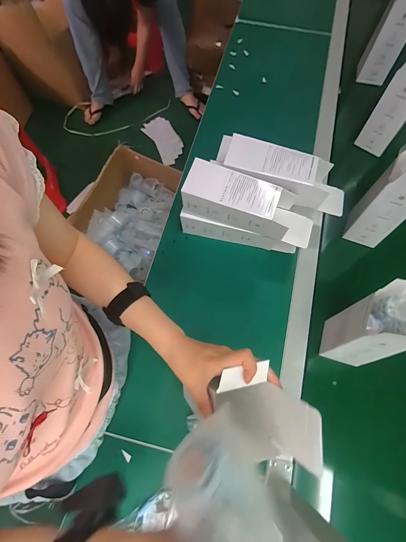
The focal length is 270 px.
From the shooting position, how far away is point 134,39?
1688 millimetres

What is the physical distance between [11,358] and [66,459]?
0.707ft

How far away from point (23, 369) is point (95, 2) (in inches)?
60.47

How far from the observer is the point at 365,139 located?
706 millimetres

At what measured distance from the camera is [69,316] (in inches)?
9.10

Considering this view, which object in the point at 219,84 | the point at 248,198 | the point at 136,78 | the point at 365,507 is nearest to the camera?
the point at 248,198

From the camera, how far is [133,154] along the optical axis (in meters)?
1.301

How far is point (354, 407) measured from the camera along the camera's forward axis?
0.637m

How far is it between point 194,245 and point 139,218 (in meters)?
0.772

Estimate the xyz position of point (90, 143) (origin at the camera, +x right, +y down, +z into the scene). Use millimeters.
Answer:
(-733, -809, 1867)

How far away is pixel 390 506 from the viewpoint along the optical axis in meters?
0.520

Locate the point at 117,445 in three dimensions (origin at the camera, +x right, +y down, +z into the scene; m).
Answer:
(-0.146, 0.298, 0.421)

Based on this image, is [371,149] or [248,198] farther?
[371,149]

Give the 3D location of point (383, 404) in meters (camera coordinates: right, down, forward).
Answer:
(0.428, 0.320, 0.599)

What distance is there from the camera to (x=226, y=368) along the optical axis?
28.7 centimetres

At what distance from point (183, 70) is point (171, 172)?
843mm

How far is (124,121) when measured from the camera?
5.794ft

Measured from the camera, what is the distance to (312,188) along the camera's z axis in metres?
0.494

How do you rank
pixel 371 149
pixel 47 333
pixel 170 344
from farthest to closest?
pixel 371 149, pixel 170 344, pixel 47 333

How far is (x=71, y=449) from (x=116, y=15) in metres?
1.486

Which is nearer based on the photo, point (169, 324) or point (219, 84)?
point (169, 324)

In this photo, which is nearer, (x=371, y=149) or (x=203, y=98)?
(x=371, y=149)

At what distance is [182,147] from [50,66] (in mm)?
853
